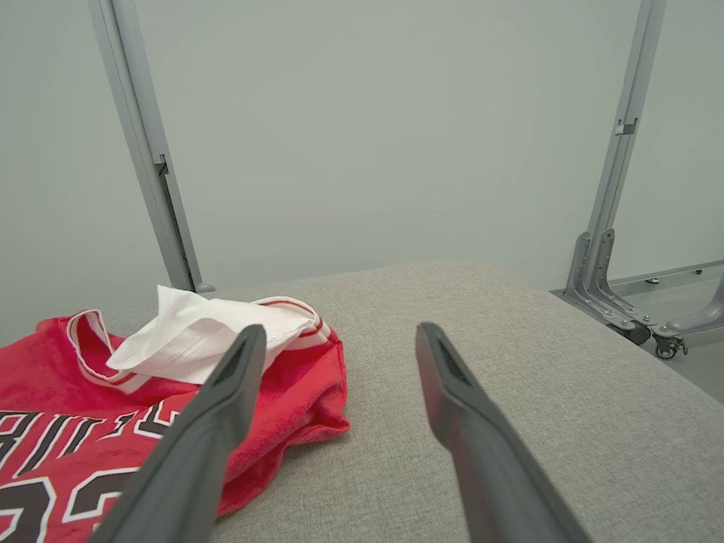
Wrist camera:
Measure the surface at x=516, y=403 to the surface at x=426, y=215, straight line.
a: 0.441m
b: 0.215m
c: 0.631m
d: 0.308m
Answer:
c
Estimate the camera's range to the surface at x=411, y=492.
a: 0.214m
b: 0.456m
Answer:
a
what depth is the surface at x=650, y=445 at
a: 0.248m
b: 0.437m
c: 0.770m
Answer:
a
